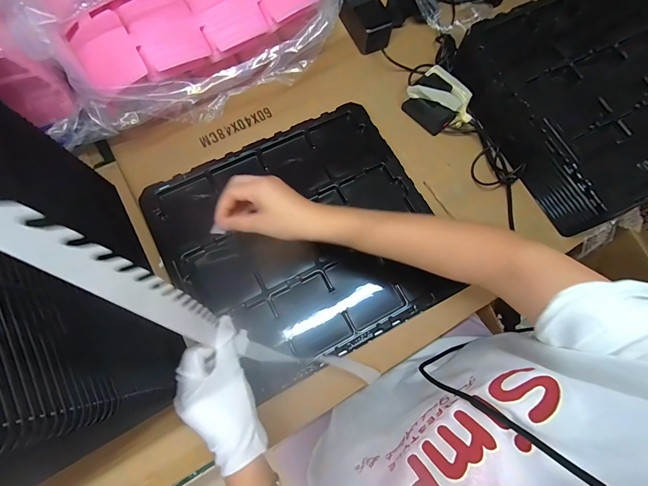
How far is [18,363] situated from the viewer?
19.4cm

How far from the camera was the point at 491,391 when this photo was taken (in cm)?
29.2

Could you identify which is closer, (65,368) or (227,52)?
(65,368)

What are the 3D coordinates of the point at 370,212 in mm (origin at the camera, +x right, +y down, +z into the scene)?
(55, -36, 394)

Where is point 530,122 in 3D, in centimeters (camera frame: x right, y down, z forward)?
(28.8, -16.8, 47.0)

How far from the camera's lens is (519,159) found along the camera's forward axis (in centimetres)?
50.4

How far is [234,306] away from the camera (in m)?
0.451

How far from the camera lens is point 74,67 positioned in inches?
15.30

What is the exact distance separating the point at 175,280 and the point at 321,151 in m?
0.286

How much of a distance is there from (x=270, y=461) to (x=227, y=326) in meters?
0.302

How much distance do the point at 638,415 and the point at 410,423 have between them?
0.635 feet

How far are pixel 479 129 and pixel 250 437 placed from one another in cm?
53.4

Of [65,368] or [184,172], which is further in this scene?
[184,172]

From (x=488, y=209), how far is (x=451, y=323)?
184 mm

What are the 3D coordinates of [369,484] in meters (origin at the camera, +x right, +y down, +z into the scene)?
(0.041, 0.215, 0.299)

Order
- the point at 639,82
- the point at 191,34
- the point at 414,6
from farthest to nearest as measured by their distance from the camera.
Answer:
the point at 414,6, the point at 639,82, the point at 191,34

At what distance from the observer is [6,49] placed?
0.350 m

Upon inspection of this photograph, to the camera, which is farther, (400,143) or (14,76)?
(400,143)

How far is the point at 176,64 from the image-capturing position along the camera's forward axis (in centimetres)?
42.4

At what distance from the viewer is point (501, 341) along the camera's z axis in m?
0.430

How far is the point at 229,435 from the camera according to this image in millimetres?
345

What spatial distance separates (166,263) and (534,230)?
54.4cm

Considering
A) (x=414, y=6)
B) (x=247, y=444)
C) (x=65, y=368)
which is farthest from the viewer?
(x=414, y=6)
